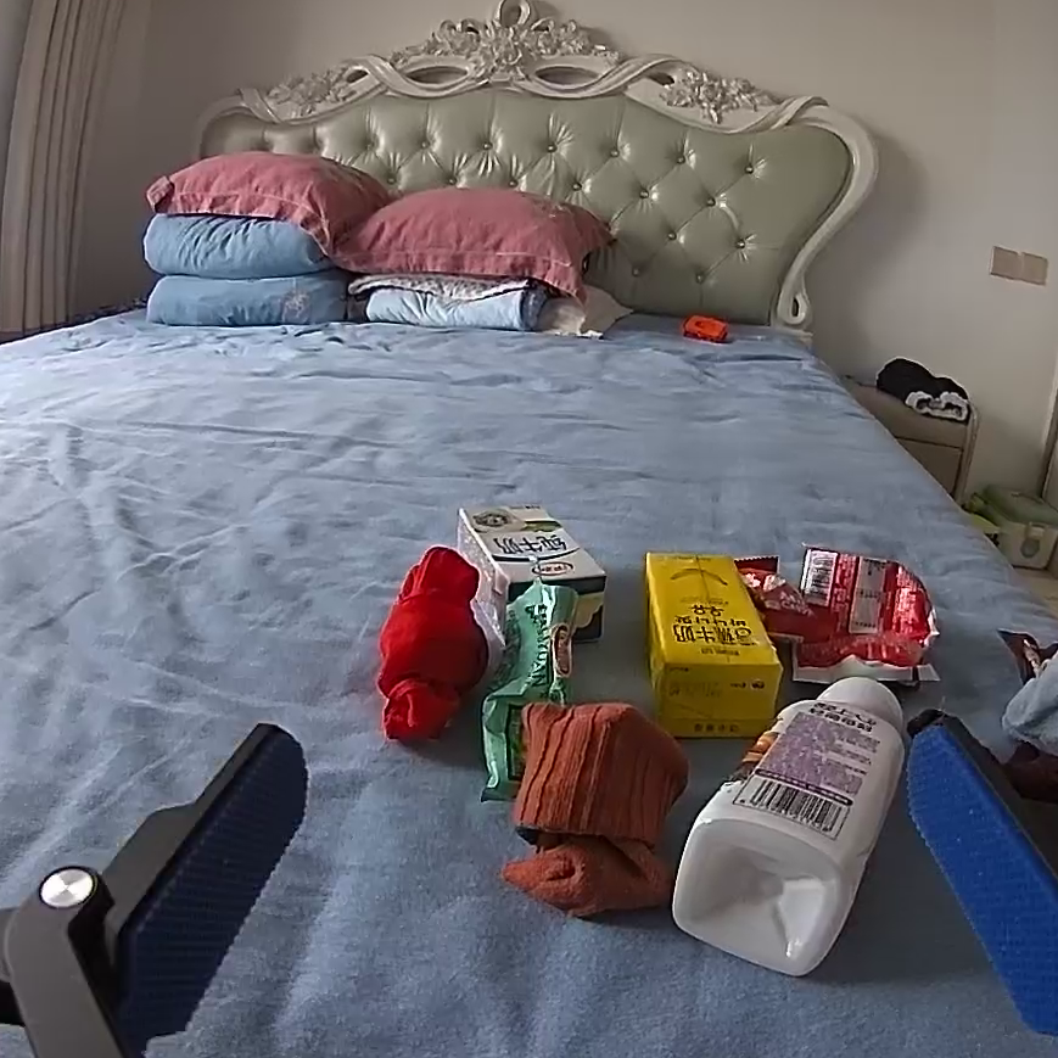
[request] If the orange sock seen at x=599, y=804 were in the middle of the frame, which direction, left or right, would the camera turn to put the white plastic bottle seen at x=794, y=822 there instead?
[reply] right
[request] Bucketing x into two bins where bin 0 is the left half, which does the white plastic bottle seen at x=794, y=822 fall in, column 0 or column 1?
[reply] column 1
